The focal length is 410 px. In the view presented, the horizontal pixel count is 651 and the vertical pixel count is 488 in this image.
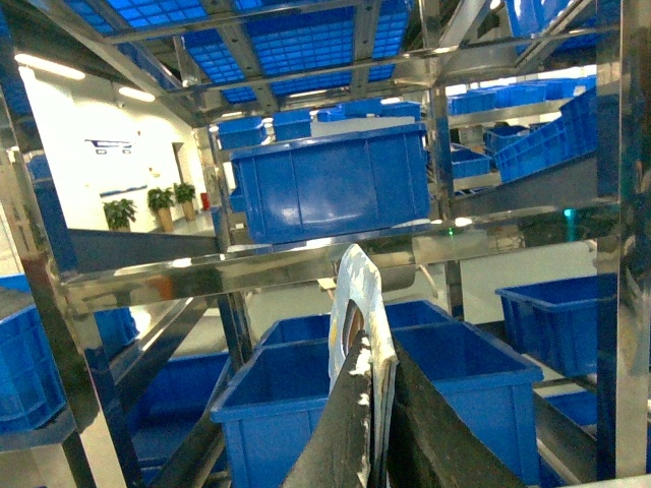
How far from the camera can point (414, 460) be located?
0.07 metres

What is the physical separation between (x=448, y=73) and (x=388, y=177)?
50.5cm

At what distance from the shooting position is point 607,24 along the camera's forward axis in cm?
40.3

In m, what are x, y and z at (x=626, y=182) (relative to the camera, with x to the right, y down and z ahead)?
(0.294, -0.071, 0.419)

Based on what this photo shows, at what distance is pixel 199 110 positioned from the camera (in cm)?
105.6

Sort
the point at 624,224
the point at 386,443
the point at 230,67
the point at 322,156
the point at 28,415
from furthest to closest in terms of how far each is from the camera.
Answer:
the point at 230,67 > the point at 322,156 > the point at 28,415 > the point at 624,224 > the point at 386,443

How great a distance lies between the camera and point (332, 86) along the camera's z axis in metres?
1.03

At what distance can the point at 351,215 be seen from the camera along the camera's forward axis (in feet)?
2.36

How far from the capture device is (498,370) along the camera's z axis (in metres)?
0.69

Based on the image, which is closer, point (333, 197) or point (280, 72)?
point (333, 197)

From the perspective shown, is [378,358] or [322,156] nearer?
[378,358]

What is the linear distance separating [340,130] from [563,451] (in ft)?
2.18

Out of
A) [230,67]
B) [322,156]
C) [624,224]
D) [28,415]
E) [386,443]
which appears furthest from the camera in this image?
[230,67]

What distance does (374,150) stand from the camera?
71.2cm

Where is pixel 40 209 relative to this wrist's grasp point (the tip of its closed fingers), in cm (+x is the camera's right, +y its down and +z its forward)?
(-32.7, -6.7, 32.9)

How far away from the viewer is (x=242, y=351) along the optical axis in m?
1.25

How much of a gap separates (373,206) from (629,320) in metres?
0.40

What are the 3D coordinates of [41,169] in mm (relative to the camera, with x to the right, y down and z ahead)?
(-324, -89, 438)

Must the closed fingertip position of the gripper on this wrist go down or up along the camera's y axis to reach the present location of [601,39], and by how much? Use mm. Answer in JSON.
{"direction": "up", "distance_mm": 241}

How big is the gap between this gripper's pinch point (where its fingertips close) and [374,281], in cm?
2.2

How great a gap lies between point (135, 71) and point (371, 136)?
1.477 ft

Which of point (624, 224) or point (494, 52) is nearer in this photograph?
point (624, 224)

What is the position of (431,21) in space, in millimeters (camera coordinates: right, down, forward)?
(238, -595, 1053)

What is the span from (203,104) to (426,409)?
1141 mm

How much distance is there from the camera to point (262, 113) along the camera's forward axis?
1.08 meters

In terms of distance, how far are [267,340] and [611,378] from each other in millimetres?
746

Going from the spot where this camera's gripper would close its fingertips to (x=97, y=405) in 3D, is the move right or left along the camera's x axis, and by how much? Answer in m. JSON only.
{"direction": "left", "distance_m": 0.297}
